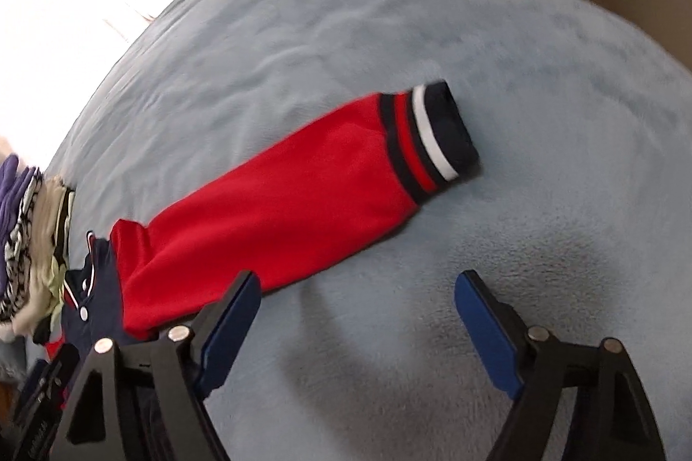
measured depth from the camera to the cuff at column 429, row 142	13.8 cm
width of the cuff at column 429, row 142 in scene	4.1 cm
